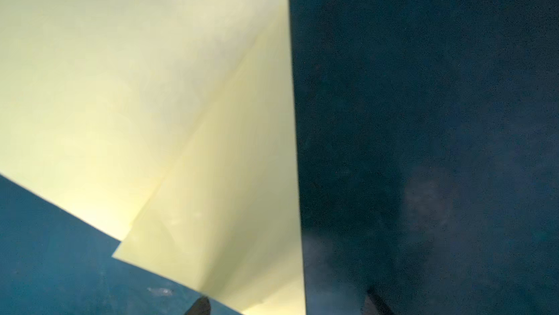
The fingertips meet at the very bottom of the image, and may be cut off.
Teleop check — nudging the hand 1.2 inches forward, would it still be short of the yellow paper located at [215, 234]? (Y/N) N
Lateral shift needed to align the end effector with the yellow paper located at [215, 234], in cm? It's 2.7 centimeters to the left.
